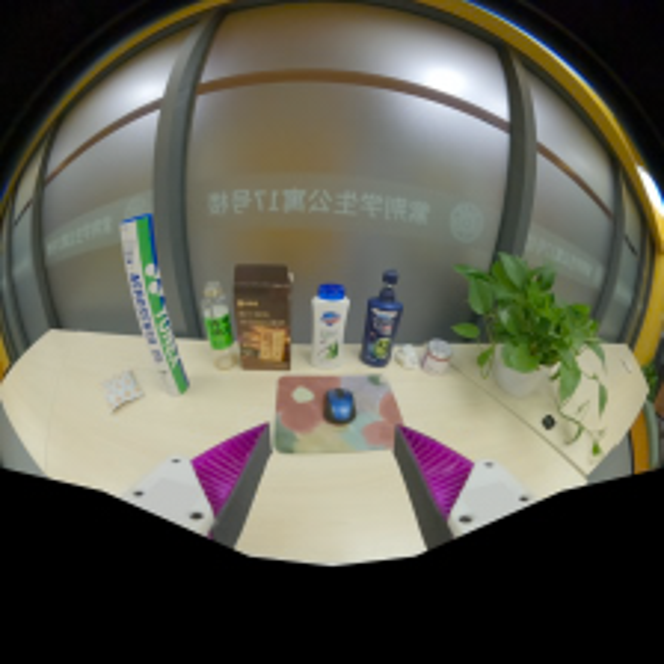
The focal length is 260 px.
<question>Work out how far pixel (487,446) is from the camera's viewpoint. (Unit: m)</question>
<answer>0.437</answer>
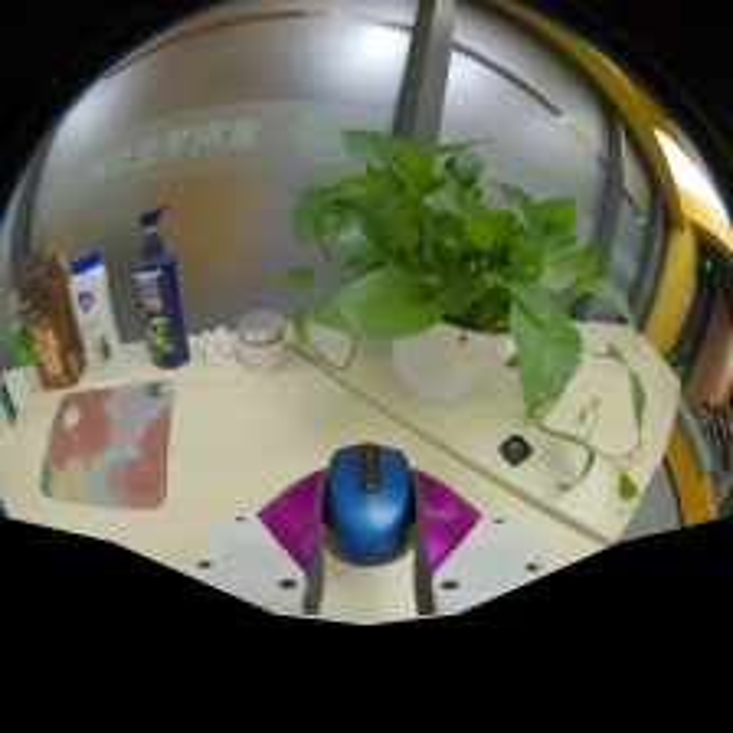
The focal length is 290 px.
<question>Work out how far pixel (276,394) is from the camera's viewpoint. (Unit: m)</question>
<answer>0.369</answer>
